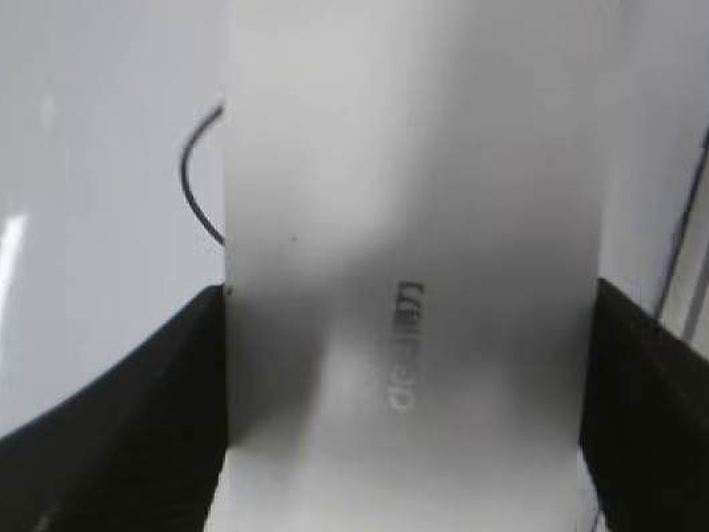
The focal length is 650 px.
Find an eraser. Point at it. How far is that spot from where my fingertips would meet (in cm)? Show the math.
Where the fingertips would meet: pixel (403, 324), depth ≈ 12.1 cm
Eraser: pixel (415, 214), depth ≈ 10.5 cm
Forward = object depth − fingertip depth = 10.5 − 12.1 = -1.6 cm
Right of the fingertips ≈ 0.2 cm
Down from the fingertips ≈ -2.1 cm
Straight-line distance = √(forward² + right² + down²) = √((-1.6)² + 0.2² + (-2.1)²) = 2.6 cm
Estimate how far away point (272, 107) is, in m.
0.105
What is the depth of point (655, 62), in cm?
22.3
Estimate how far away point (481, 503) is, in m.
0.111
